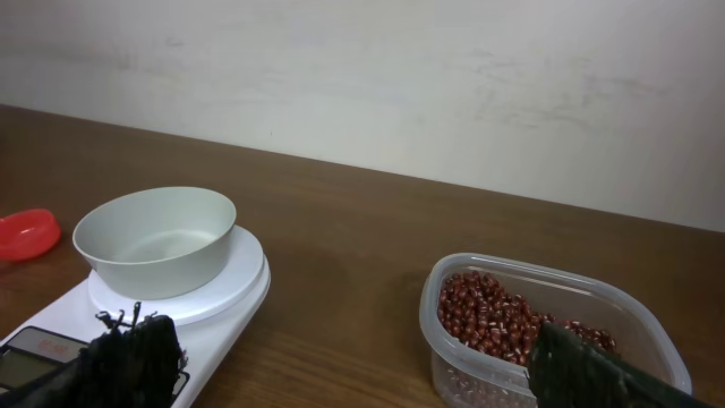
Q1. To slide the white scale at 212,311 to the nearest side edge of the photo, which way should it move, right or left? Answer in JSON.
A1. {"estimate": "left"}

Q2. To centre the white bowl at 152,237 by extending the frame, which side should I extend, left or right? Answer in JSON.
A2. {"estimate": "left"}

